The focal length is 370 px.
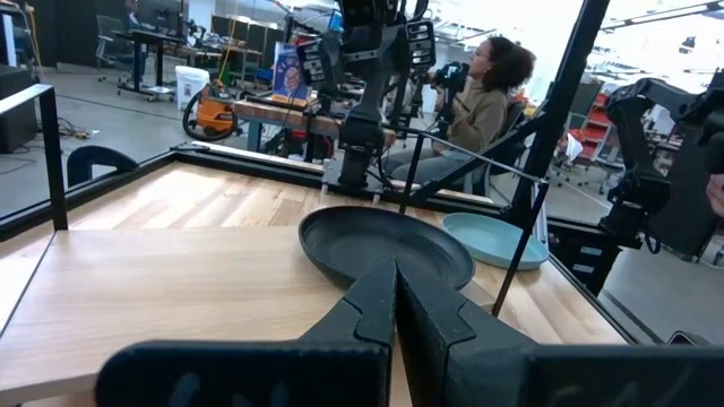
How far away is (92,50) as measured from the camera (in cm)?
495.5

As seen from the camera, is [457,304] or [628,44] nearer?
[457,304]

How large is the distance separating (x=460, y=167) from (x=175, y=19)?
17.242 ft

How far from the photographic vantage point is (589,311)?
1.655 feet

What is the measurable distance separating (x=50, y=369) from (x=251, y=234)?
228 mm

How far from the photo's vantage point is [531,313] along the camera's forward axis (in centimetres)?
46.7

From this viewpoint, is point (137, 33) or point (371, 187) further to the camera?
point (137, 33)

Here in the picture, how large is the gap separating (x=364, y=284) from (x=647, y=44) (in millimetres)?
5498

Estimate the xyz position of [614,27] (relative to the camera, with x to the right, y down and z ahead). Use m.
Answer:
(2.840, -2.028, 4.106)

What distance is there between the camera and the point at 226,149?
83.7 cm

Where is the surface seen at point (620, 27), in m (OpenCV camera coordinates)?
(2.884, -2.014, 4.078)

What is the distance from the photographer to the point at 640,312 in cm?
237.0

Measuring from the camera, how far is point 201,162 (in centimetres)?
75.2

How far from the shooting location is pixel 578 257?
798 millimetres

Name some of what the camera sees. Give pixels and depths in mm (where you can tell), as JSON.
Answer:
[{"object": "shelf", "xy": [181, 288], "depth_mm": 311}, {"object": "person", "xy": [481, 95]}]

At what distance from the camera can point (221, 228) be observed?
1.394 ft

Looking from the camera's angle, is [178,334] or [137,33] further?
[137,33]

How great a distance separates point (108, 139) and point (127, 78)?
2594 millimetres
